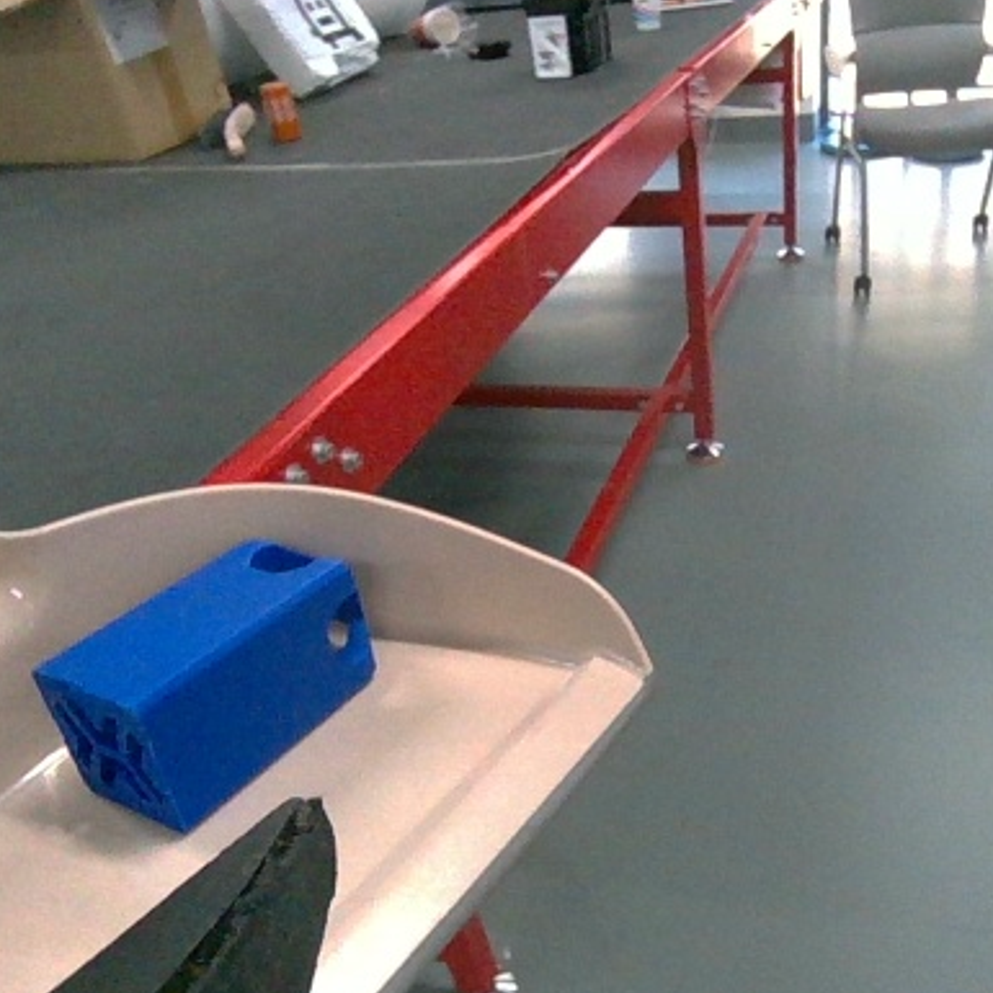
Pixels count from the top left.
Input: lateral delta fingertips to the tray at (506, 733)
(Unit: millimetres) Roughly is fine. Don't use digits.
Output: left by fifty-five millimetres
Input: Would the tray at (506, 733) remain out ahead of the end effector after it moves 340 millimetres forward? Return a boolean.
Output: false
